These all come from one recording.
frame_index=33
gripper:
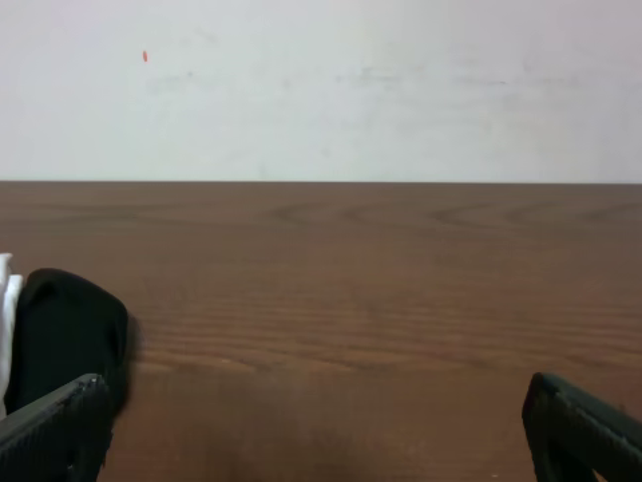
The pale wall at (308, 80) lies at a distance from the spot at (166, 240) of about twenty-seven centimetres.
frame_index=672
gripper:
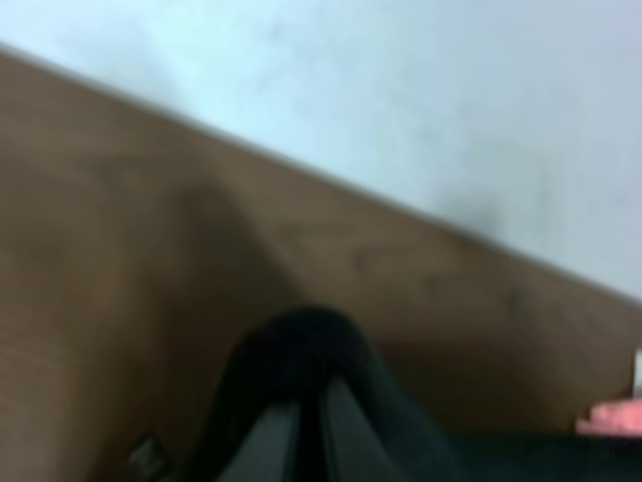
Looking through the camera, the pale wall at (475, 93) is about forty-four centimetres away.
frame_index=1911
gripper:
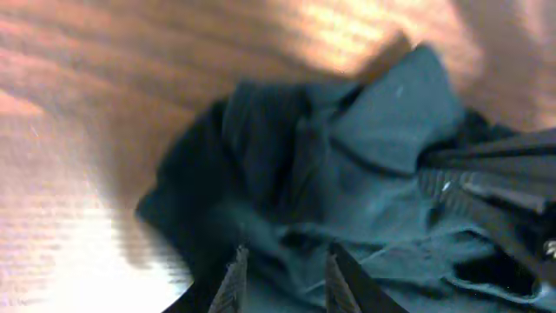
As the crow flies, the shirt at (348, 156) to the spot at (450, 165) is five centimetres.
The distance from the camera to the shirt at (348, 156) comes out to fourteen centimetres.
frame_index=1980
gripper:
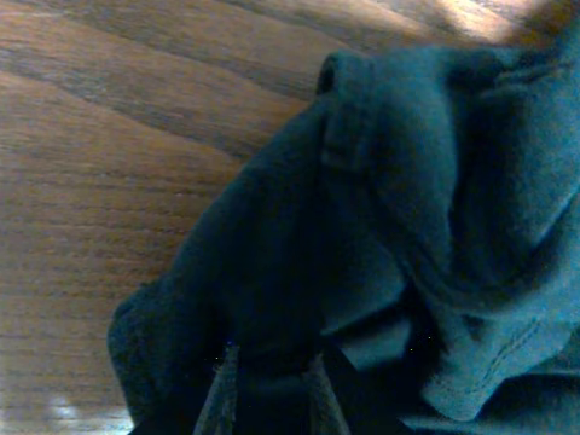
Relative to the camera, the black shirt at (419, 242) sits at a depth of ten centimetres.
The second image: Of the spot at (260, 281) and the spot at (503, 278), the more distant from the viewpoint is the spot at (503, 278).
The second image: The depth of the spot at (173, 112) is forty-eight centimetres.
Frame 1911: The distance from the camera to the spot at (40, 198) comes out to eleven centimetres.
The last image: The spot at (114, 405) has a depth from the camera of nine centimetres.
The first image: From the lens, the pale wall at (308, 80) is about fifty-six centimetres away.
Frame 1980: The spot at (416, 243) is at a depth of ten centimetres.
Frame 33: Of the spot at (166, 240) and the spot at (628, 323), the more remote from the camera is the spot at (166, 240).
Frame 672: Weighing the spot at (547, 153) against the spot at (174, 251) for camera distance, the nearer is the spot at (174, 251).
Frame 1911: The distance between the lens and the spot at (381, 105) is fourteen centimetres.
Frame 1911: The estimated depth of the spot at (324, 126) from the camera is fourteen centimetres.
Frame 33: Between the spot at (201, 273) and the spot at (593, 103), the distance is fifty-five centimetres.
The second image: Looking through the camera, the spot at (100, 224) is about thirty-nine centimetres away.
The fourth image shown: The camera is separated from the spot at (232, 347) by nine centimetres.
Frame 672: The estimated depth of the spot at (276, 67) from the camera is forty-three centimetres.
